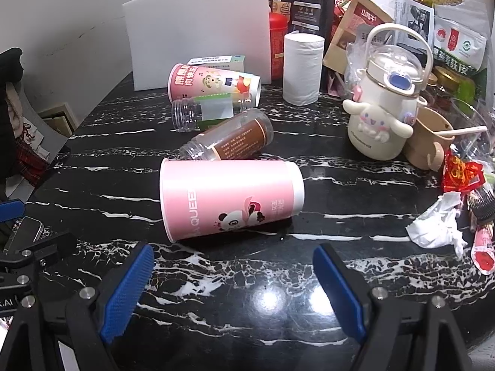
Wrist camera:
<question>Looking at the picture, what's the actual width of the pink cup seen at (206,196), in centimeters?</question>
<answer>approx. 6.6 centimeters</answer>
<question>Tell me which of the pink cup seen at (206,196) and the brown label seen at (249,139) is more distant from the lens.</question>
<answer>the brown label</answer>
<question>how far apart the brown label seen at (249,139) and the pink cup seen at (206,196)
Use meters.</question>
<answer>approx. 0.121 meters</answer>
